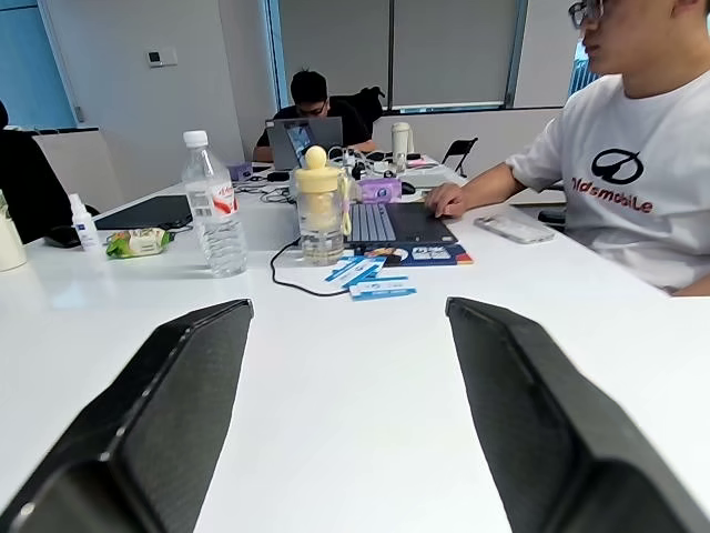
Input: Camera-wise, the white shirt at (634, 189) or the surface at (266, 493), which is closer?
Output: surface at (266, 493)
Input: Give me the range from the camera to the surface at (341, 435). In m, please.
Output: 0.29
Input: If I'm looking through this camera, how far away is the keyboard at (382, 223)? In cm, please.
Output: 83
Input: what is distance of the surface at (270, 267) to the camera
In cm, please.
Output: 63
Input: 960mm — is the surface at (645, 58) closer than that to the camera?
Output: yes
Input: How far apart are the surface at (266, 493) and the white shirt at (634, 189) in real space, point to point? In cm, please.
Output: 80
